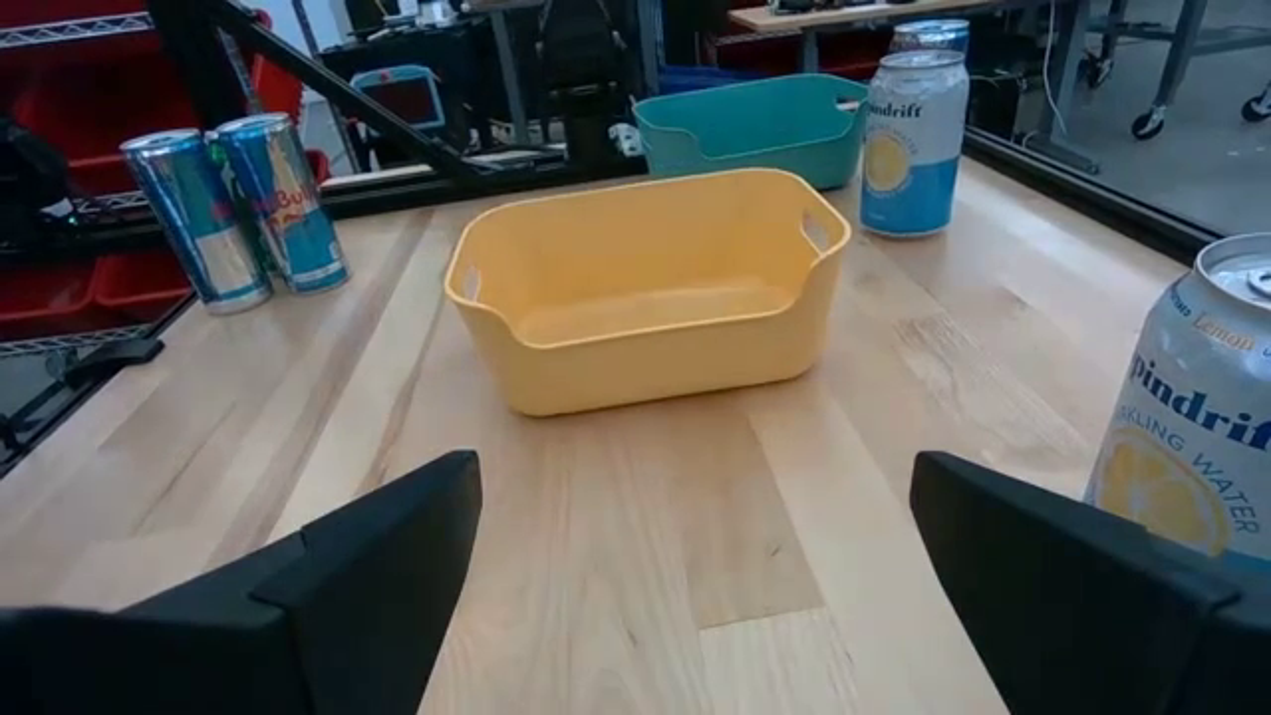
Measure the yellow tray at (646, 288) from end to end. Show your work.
Actual size ≈ 17.9 cm
Endpoints: (464, 319), (840, 261)
Size in the image = √((840 − 464)² + (319 − 261)²) = 380 px
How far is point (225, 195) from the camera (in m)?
0.493
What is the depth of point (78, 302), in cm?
148.9
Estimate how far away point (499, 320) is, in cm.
29.4
